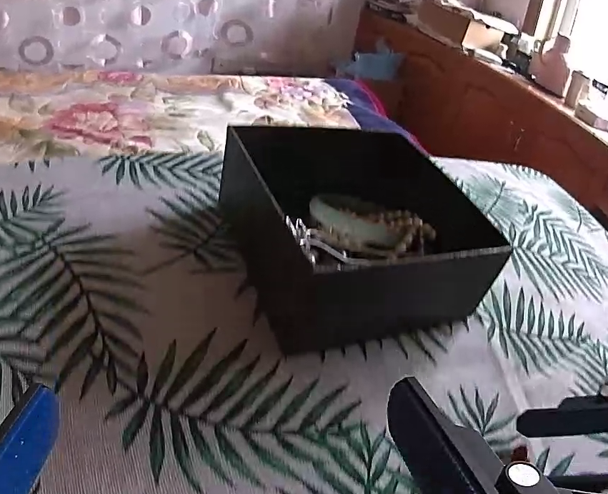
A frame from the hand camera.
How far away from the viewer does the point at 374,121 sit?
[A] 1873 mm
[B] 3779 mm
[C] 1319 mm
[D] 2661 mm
[C] 1319 mm

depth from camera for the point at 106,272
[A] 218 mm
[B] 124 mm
[A] 218 mm

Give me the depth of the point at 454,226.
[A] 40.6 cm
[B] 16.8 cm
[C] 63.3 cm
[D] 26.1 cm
[D] 26.1 cm

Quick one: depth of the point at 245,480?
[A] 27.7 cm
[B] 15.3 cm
[B] 15.3 cm

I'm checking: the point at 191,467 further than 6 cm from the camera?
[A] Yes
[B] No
[A] Yes

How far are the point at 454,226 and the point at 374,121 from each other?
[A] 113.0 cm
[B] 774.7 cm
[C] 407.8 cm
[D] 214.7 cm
[A] 113.0 cm

